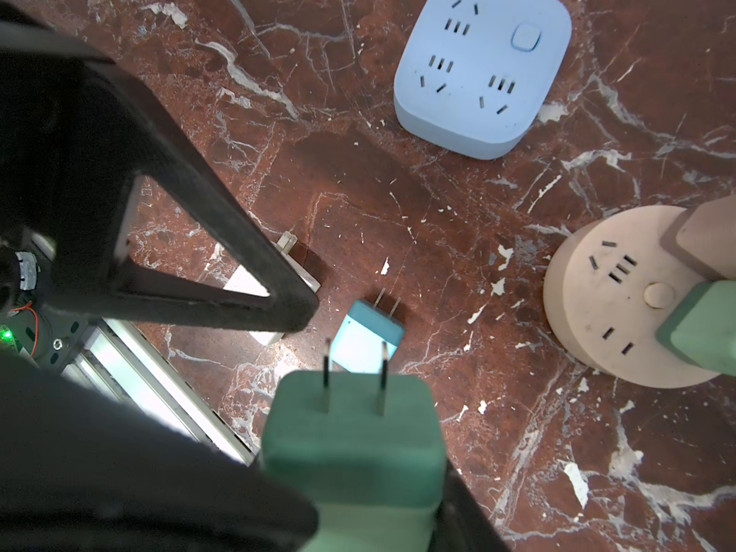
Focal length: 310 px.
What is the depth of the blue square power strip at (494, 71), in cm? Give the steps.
Physical size ≈ 9.8 cm
Edge pixels: (409, 37), (547, 92)
Size in the image = √((547 - 409)² + (92 - 37)²) = 149 px
Depth = focal length · physical size / size in the image = 310 · 9.8 / 149 = 20.4 cm
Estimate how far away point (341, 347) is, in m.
0.220
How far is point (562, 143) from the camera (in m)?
0.222
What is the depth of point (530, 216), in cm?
22.4
